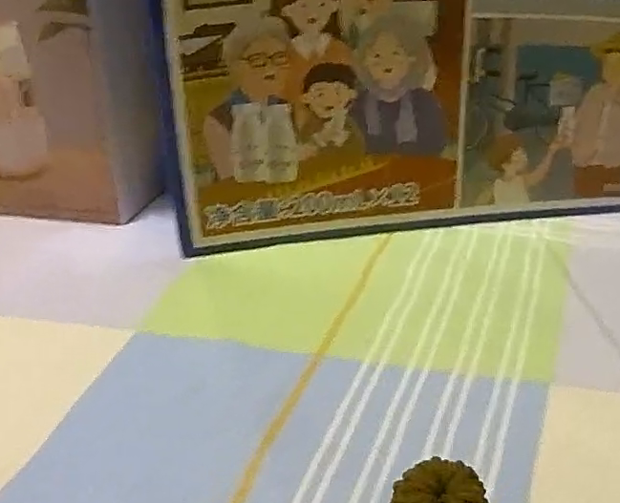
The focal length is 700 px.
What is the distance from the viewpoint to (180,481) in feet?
0.62

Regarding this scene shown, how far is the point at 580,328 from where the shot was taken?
234 mm

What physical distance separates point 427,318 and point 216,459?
0.09 m

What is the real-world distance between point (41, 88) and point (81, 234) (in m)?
0.07

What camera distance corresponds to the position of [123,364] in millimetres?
235

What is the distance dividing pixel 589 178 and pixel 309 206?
0.12m

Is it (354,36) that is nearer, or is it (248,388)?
(248,388)

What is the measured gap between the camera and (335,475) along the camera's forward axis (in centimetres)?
18.5

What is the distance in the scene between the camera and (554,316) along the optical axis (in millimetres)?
241

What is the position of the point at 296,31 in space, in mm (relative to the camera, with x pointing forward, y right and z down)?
(254, -7, -81)

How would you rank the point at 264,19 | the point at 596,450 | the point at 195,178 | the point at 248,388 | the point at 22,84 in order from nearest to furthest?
1. the point at 596,450
2. the point at 248,388
3. the point at 264,19
4. the point at 195,178
5. the point at 22,84

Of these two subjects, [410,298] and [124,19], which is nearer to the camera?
[410,298]

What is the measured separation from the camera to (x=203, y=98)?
263mm

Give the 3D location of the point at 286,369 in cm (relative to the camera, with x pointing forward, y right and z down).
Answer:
(22.6, -0.8, 3.7)

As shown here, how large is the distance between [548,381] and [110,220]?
20.9 centimetres

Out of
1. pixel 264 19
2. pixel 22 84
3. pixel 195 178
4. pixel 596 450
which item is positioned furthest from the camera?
pixel 22 84

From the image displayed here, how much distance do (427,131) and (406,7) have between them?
0.05 m

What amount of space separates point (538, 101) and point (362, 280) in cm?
10.3

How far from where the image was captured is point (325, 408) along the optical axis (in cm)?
21.0

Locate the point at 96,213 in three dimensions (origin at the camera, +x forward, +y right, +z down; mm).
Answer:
(326, -100, -20)

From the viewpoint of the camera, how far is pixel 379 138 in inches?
10.98

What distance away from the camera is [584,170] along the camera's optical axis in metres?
0.30

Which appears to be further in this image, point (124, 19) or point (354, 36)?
point (124, 19)
